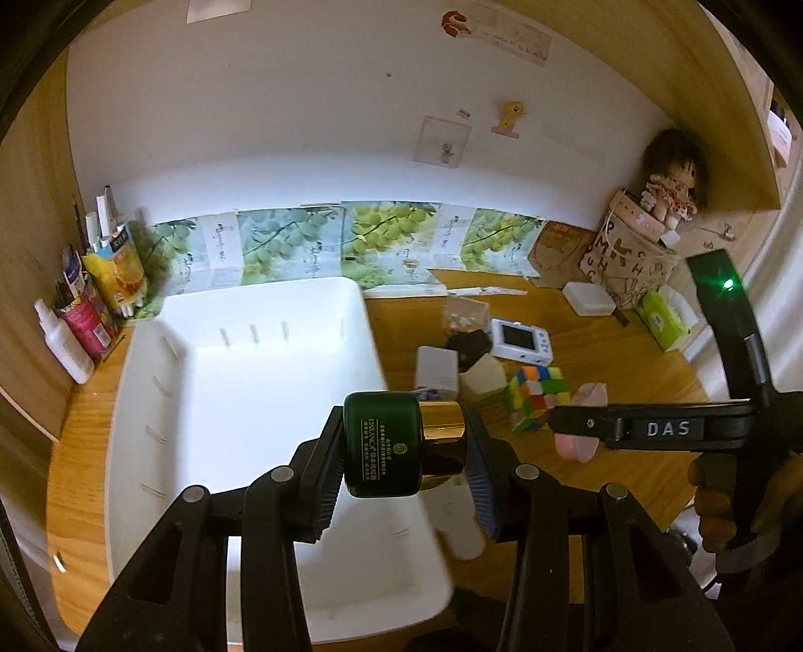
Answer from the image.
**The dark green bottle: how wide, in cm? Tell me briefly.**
Something like 2.6 cm.

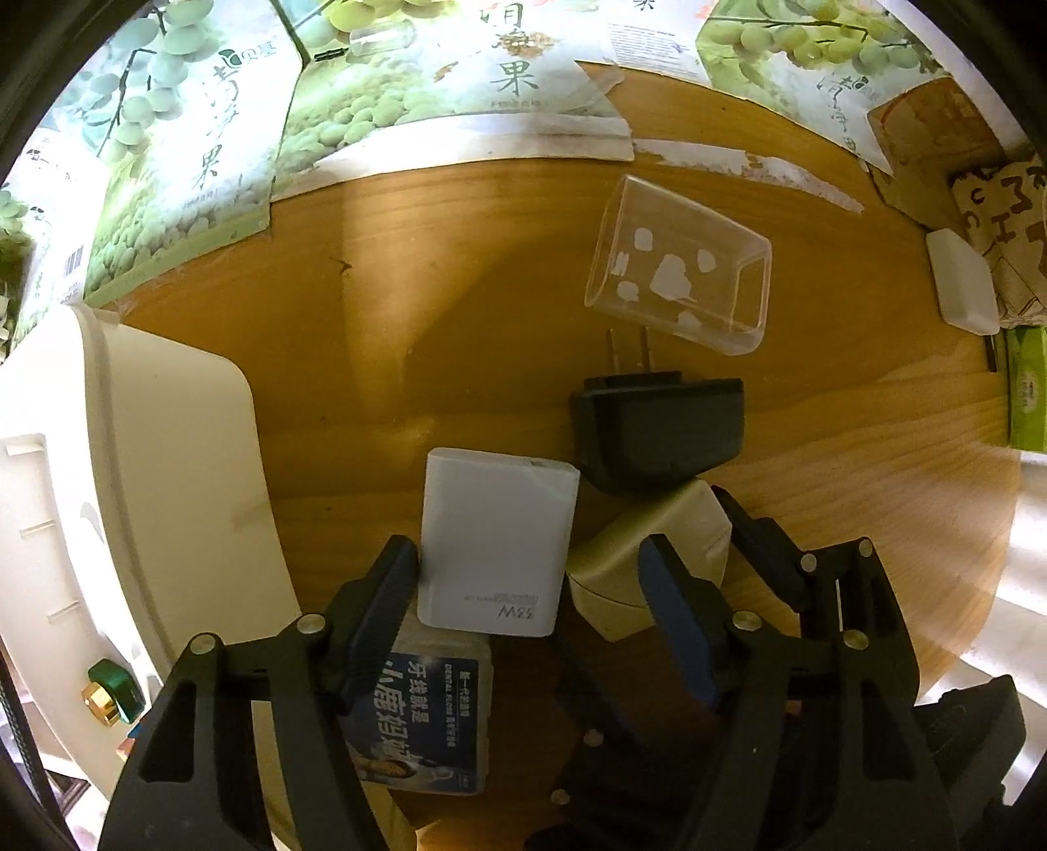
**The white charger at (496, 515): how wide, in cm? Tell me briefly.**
Something like 4.4 cm.

